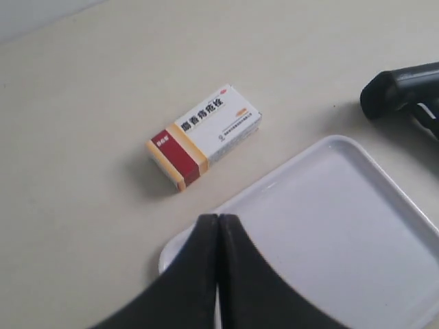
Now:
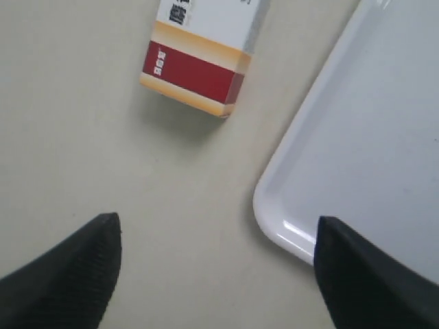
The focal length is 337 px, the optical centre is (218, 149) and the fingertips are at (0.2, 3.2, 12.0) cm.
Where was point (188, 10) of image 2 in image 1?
[192, 127]
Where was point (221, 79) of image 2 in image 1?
[189, 165]
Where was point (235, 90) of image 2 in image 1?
[192, 177]
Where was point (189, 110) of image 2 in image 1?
[157, 178]
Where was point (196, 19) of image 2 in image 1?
[193, 133]
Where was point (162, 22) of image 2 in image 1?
[176, 125]
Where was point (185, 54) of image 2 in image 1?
[178, 144]
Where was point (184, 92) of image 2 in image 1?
[166, 160]
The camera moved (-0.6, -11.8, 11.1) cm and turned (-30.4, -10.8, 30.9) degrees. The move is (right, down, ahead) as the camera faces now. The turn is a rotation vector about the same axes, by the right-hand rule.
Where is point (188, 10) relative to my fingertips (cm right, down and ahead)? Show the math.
In image 1: (192, 127)
Lens distortion: small
Without the rotation = (192, 127) rotated by (30.4, 10.8, -30.9) degrees = (192, -67)
Shift in y = -67 - 10 = -77 px
Pixels from centre = -67 - 149 = -216 px
Depth = (focal length × move down - pixels from centre × move ahead) / shift = (337 × (-11.8) - (-216) × 11.1) / (-77) = (-3976.6 - (-2397.6)) / (-77) = -1579 / (-77) = 20.5 cm
Right of the camera = (x - centre x) × depth / focal length = (188 - 218) × 20.5 / 337 = -1.8 cm
Down from the camera = (y - centre y) × depth / focal length = (10 - 149) × 20.5 / 337 = -8.5 cm
Offset = (right, down, depth) - fingertips = (-1.8, -8.5, 20.5) - (0.2, 3.2, 12.0) = (-2.0, -11.7, 8.5) cm
Is that point where the fingertips would close? no
